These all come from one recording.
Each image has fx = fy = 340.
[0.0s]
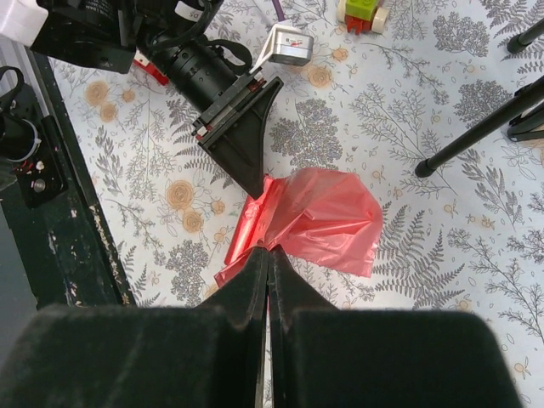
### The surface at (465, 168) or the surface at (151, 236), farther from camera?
surface at (151, 236)

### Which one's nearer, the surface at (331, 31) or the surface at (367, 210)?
surface at (367, 210)

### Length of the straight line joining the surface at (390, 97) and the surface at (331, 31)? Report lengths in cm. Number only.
12.0

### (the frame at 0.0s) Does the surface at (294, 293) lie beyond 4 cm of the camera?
yes

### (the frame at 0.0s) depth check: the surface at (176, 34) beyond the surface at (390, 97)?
no

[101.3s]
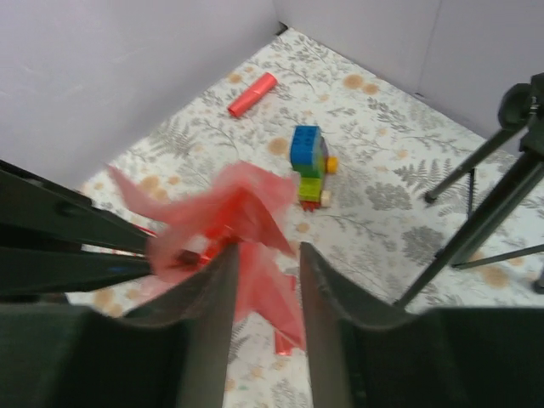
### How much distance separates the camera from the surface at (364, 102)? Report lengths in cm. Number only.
62.8

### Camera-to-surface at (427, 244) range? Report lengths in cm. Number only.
48.3

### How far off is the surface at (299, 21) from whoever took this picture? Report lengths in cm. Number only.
74.2

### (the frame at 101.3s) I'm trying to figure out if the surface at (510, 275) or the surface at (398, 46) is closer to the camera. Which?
surface at (510, 275)

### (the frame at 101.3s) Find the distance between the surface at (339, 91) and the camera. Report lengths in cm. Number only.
65.3

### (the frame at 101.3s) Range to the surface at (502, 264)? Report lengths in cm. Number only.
44.8

